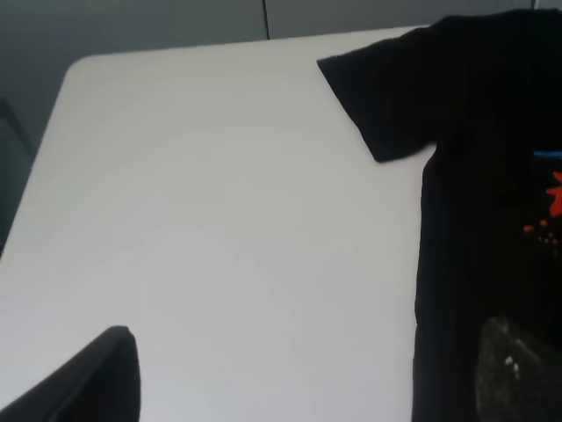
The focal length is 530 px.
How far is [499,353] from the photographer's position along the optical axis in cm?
11.1

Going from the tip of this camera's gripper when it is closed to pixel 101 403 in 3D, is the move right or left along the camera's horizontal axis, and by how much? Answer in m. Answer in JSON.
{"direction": "left", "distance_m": 0.038}

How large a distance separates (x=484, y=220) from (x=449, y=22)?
0.937 feet

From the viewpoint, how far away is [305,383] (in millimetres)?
408

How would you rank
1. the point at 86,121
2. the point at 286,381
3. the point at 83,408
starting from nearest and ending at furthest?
the point at 83,408, the point at 286,381, the point at 86,121

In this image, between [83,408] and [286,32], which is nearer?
[83,408]

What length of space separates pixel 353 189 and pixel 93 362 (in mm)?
446

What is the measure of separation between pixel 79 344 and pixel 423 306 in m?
0.280

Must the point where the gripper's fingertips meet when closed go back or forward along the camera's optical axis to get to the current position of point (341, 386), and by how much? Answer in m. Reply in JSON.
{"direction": "forward", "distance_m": 0.282}

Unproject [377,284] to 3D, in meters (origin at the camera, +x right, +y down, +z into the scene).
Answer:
(0.079, 0.061, 0.462)

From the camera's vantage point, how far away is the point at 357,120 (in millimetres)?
573

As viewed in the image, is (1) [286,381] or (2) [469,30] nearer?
(1) [286,381]

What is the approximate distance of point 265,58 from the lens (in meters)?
0.664

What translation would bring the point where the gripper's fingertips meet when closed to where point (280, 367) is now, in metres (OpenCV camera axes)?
(-0.007, 0.090, 0.293)

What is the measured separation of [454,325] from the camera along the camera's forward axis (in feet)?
1.350

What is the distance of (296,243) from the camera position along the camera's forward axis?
0.491 meters

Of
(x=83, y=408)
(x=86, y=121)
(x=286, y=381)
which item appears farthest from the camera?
(x=86, y=121)

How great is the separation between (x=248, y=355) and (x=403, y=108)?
1.002 feet

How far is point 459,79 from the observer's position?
56.9 centimetres

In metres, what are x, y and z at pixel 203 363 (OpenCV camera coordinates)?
(-0.065, 0.118, 0.421)

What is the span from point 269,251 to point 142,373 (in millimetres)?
148

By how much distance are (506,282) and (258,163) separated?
0.869 feet

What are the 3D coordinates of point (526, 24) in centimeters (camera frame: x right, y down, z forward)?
(27.6, -21.7, 61.5)

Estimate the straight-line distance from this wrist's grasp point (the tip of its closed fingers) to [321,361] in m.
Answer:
0.308

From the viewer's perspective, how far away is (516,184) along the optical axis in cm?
47.8

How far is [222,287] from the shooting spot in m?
0.464

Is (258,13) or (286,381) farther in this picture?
(258,13)
